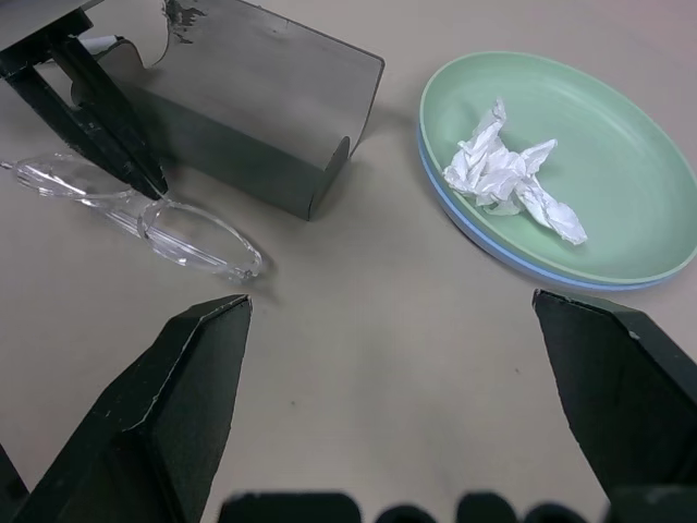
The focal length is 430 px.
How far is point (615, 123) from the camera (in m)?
0.31
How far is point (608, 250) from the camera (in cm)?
26.3
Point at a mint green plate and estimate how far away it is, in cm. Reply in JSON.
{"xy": [615, 168], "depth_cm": 30.3}
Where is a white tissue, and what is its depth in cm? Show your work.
Position in the image: (492, 174)
Endpoints: (470, 139), (579, 220)
Span in pixels = sqrt((579 - 470)^2 + (220 - 139)^2) = 136 px
Real span: about 8.2 cm
Depth = focal length * real span / span in pixels = 430 * 8.2 / 136 = 25.9 cm
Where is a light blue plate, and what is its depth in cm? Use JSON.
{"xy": [465, 226], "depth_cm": 24.3}
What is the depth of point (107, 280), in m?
0.21
